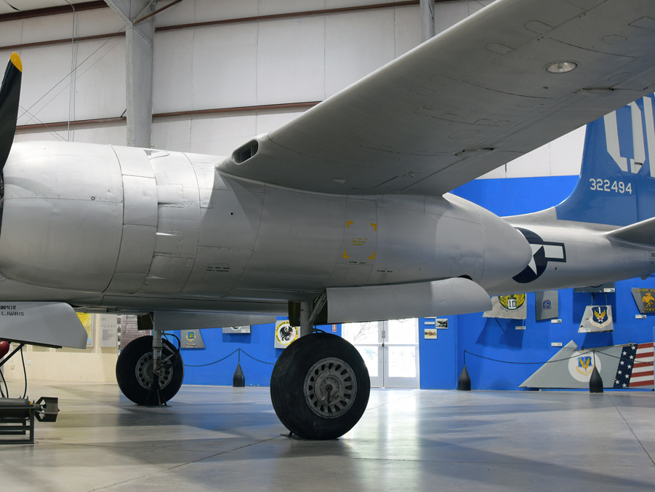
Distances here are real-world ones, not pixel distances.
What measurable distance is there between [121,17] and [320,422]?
16057mm

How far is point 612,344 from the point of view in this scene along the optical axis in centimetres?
1649

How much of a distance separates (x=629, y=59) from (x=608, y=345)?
501 inches

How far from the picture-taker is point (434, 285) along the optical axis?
298 inches

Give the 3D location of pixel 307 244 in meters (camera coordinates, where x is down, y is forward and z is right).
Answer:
(-0.02, 6.74, -0.19)

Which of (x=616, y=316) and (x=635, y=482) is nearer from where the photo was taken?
(x=635, y=482)

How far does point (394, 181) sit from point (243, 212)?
1.54 metres

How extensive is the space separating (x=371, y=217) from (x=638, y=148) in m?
6.29

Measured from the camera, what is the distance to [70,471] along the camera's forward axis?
5.13m

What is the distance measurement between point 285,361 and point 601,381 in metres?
11.2

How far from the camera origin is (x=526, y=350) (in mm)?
16913

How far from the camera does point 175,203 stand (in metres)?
6.18

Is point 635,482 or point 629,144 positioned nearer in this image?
point 635,482

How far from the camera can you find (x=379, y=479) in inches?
199

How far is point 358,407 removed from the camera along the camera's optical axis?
23.1ft

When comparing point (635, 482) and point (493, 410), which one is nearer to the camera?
point (635, 482)

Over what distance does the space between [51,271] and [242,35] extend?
15.1 metres

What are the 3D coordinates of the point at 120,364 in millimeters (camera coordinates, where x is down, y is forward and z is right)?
(1887, 11330, -3315)

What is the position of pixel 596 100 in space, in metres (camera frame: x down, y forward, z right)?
(-1.13, 5.68, 2.07)

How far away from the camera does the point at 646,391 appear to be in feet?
51.9

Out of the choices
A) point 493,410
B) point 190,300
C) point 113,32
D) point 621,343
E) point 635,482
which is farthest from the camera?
point 113,32

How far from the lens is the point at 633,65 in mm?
5134

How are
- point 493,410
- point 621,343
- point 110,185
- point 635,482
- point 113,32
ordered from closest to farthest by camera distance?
point 635,482 → point 110,185 → point 493,410 → point 621,343 → point 113,32
